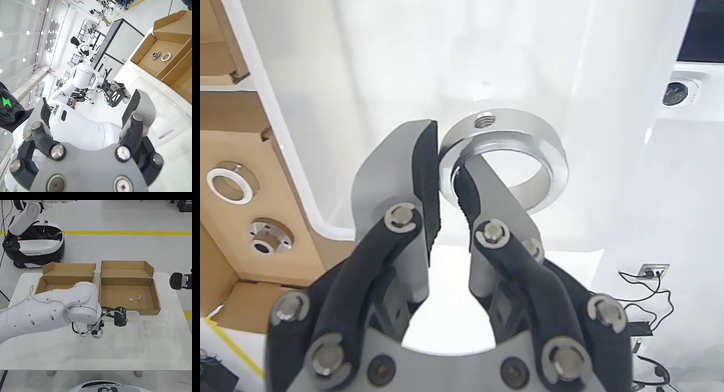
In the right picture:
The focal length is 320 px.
the flanged hub located at <269, 238> physical width:
0.045 meters
